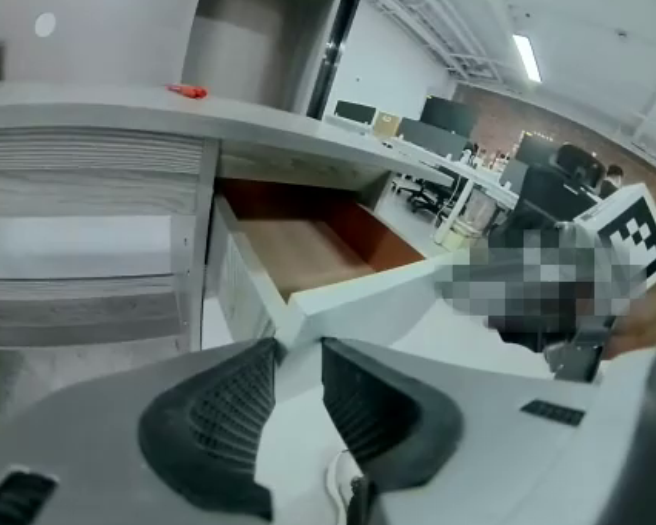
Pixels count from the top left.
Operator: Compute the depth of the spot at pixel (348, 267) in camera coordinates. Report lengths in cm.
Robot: 26.5
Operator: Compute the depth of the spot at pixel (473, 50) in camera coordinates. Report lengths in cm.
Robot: 255.5
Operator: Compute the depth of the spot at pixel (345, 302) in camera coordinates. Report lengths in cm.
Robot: 10.9
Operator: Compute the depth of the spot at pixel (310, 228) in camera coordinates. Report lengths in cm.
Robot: 29.1
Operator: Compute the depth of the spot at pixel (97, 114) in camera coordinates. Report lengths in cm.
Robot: 5.8
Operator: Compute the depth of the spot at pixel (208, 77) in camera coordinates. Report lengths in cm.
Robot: 35.2
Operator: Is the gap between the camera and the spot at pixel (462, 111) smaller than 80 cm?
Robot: no
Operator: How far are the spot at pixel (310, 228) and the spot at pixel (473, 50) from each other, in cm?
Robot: 473.5
